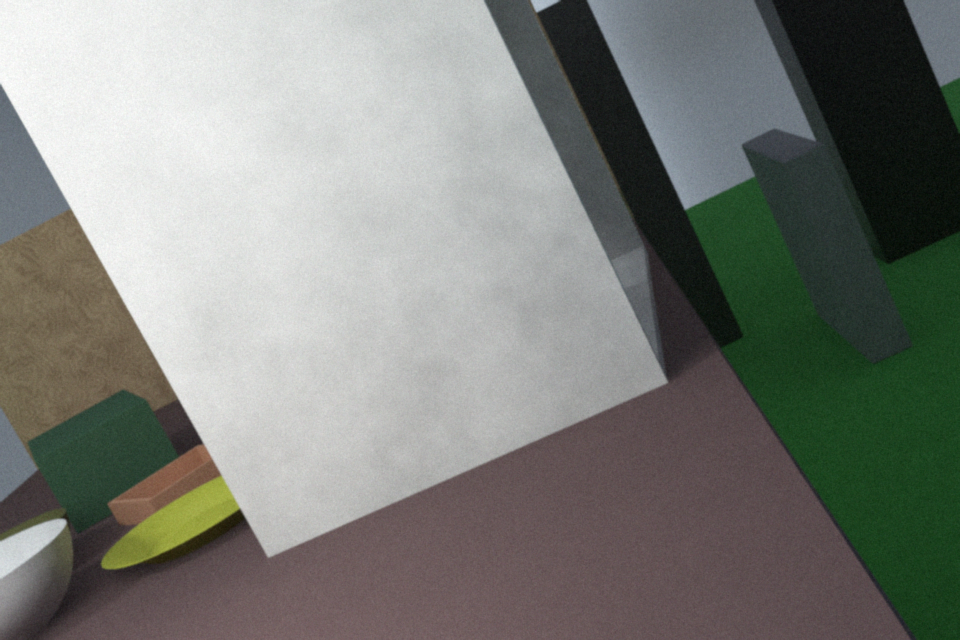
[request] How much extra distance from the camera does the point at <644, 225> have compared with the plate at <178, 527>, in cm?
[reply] 227.2
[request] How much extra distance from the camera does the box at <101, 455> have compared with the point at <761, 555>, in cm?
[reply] 77.2
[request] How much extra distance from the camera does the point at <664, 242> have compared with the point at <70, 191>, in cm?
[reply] 253.5
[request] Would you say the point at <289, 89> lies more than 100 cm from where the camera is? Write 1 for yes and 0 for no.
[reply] 0
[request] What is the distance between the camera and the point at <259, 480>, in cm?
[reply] 87.4
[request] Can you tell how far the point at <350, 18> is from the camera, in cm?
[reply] 78.9
